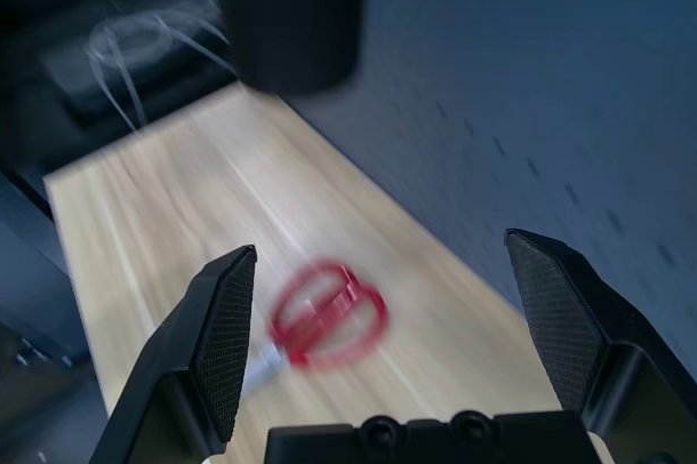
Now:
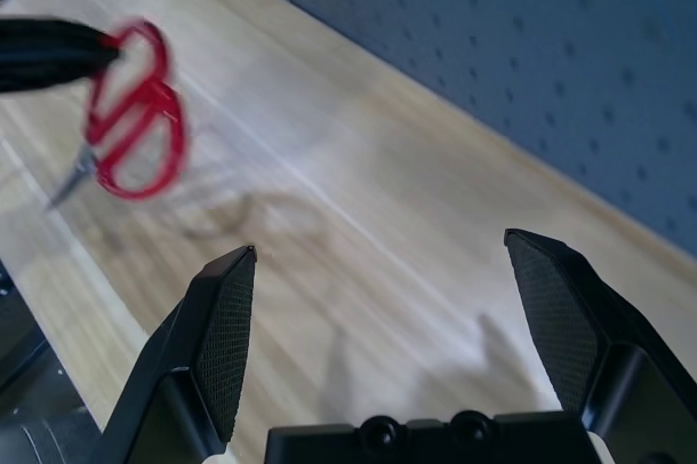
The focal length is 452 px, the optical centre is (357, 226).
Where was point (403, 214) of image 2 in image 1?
[420, 376]
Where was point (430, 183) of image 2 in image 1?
[446, 352]
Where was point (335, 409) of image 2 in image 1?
out of view
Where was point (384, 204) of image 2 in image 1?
[404, 363]
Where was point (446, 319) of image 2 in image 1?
out of view
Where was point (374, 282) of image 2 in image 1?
hidden
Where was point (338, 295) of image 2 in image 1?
hidden
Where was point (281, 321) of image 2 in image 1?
hidden
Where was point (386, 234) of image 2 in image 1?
[403, 392]
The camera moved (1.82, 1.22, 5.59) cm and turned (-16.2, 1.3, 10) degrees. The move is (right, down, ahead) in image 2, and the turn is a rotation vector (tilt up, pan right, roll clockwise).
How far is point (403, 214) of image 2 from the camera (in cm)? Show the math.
Match in image 1: (420, 376)
Lens distortion: small
With the camera's turn undone = (420, 376) rotated by (16.2, -1.3, -10) degrees = (420, 232)
Disparity in y = 232 - 214 = 18 px
Pixels from centre = 232 - 226 = 6 px
Depth = (focal length * move down - pixels from centre * move ahead) / disparity = (452 * 1.22 - 6 * 5.59) / 18 = (551.44 - 33.54) / 18 = 517.9 / 18 = 28.8 cm
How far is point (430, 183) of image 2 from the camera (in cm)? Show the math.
Match in image 1: (446, 352)
Lens distortion: small
With the camera's turn undone = (446, 352) rotated by (16.2, -1.3, -10) degrees = (442, 206)
Disparity in y = 206 - 183 = 23 px
Pixels from centre = 206 - 226 = -20 px
Depth = (focal length * move down - pixels from centre * move ahead) / disparity = (452 * 1.22 - (-20) * 5.59) / 23 = (551.44 - (-111.8)) / 23 = 663.24 / 23 = 28.8 cm
